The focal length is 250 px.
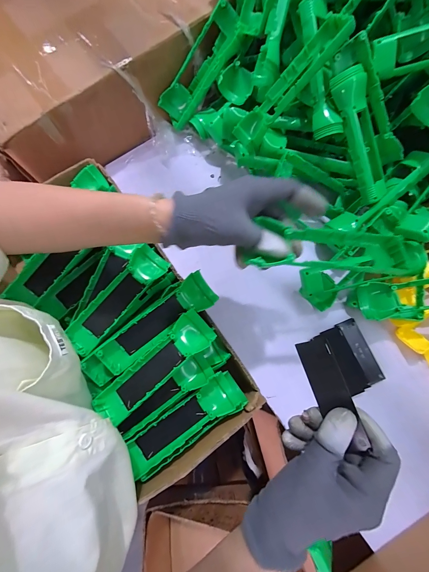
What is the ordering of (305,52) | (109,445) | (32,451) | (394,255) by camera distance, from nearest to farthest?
(32,451)
(109,445)
(394,255)
(305,52)

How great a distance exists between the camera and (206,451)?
313 mm

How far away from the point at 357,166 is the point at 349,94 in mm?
83

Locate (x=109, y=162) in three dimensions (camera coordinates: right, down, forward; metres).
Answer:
(-0.191, -0.224, 0.451)

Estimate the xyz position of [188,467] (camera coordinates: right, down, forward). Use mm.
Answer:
(-31, 220, 303)

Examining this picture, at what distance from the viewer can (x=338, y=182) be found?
378 mm

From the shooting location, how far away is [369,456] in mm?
198

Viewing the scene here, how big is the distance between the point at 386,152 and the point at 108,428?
48.2cm

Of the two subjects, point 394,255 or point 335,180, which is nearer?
point 394,255

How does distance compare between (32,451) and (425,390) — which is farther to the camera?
(425,390)

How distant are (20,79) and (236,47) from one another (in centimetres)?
31.3

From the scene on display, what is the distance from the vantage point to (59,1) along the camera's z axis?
40.1 centimetres

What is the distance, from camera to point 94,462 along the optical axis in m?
0.210

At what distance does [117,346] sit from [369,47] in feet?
1.526

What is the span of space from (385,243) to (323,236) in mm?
69

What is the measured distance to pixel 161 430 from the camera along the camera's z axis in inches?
12.69

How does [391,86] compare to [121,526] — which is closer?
[121,526]

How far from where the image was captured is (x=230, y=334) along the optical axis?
37.6 cm

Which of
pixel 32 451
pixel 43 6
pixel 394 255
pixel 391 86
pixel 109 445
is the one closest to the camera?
pixel 32 451

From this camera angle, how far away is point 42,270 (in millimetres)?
339

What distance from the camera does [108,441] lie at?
22.9cm

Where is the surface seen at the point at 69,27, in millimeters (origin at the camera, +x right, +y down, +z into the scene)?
(-227, -405, 389)

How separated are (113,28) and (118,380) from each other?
54.5 centimetres
